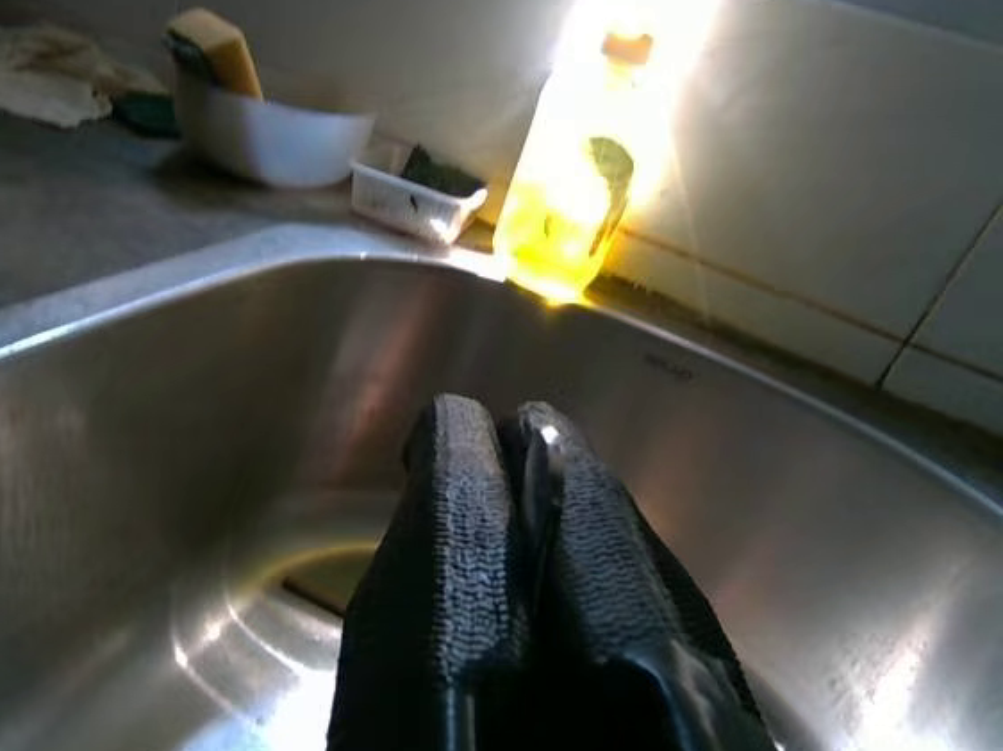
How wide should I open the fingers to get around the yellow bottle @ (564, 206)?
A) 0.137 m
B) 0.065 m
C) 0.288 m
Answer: B
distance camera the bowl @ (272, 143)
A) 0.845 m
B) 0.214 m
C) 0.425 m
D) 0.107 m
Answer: C
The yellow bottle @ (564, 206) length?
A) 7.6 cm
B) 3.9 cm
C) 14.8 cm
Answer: C
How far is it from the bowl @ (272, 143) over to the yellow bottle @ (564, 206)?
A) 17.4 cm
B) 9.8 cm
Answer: A
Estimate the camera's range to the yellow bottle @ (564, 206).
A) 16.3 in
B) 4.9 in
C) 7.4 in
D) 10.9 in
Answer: A
